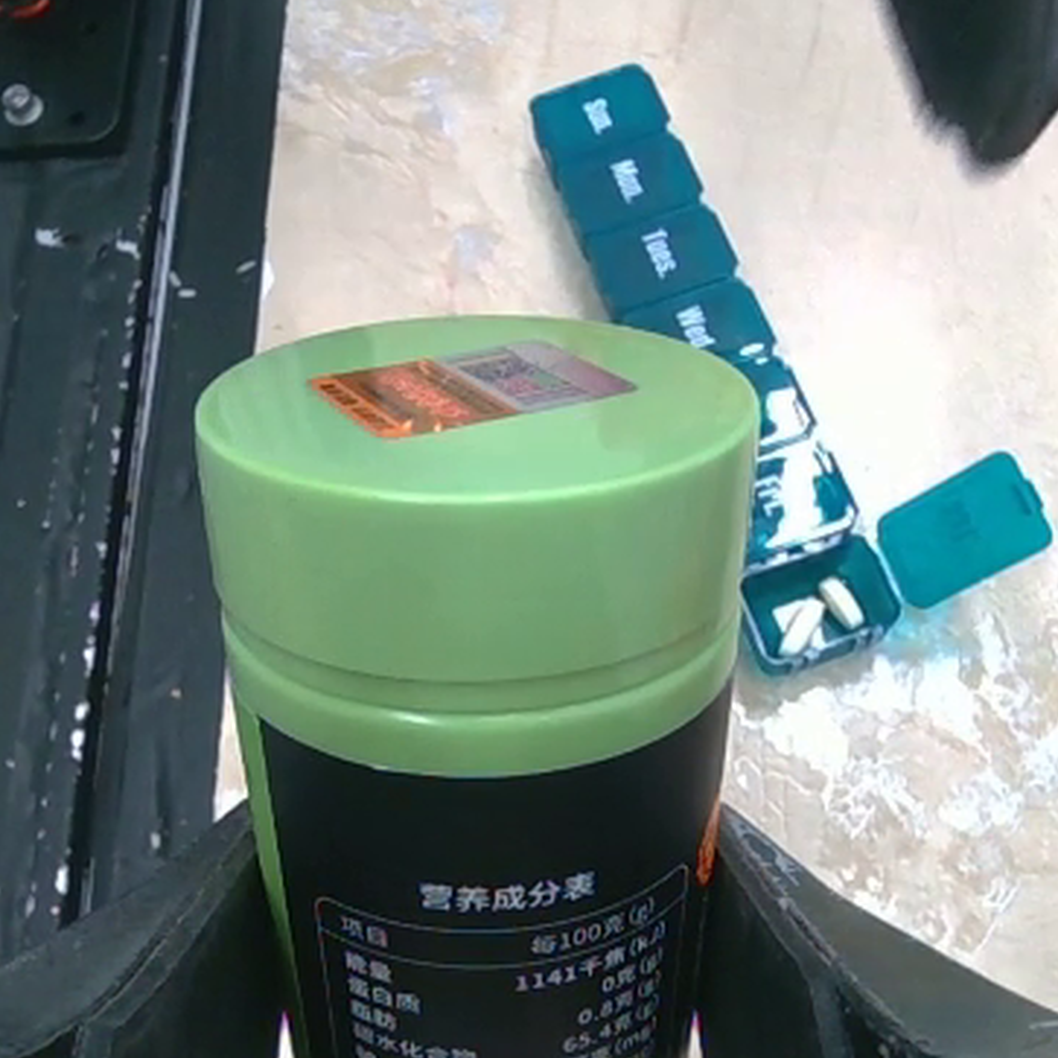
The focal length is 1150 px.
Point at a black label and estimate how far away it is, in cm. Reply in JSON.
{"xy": [496, 931], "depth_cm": 11.3}
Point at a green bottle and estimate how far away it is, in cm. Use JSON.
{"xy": [476, 517], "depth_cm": 9.4}
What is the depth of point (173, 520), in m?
0.361
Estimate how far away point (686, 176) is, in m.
0.345
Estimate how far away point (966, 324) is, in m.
0.346
